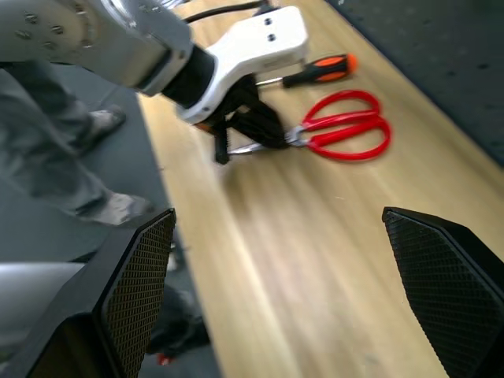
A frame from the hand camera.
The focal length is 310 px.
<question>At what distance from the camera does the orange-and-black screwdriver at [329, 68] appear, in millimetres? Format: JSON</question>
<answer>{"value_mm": 347}</answer>
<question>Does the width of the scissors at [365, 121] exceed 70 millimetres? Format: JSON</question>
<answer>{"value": true}</answer>
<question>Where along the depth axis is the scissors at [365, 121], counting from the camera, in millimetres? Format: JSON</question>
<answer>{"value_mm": 322}</answer>
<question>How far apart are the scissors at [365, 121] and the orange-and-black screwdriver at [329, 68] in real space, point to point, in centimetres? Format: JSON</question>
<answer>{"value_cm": 7.6}</answer>
